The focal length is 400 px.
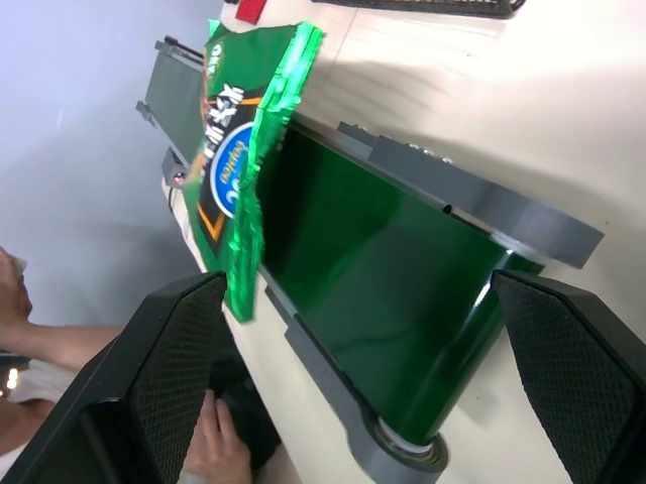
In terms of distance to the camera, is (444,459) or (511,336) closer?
(511,336)

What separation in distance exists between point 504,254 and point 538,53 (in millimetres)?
142

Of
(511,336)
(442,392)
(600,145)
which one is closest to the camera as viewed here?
(511,336)

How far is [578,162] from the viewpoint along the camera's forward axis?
0.176m

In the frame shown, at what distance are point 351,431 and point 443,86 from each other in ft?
0.670

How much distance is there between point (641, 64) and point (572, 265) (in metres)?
0.113

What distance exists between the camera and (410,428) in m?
0.134

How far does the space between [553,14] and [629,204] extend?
0.352 ft

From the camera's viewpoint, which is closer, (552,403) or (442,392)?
(552,403)

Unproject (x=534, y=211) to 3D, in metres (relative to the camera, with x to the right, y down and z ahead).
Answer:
(0.060, -0.010, 0.112)

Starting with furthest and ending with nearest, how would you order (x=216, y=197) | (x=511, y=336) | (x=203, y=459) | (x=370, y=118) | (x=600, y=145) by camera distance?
(x=203, y=459), (x=370, y=118), (x=216, y=197), (x=600, y=145), (x=511, y=336)

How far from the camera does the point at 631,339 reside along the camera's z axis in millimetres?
65

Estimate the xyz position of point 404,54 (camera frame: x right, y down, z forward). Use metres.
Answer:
(0.057, -0.135, 0.276)

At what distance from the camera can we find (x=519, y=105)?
20.3 cm

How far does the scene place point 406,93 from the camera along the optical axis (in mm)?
269

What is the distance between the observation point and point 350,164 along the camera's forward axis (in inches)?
7.01

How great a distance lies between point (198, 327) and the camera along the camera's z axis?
83mm

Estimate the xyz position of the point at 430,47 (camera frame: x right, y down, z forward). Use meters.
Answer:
(0.070, -0.130, 0.257)

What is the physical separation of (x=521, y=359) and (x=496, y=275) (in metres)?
0.021

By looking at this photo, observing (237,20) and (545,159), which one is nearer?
(545,159)

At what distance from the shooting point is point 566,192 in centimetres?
17.8

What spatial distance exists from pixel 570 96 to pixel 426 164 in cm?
9.7

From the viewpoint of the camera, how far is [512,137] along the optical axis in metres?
0.203
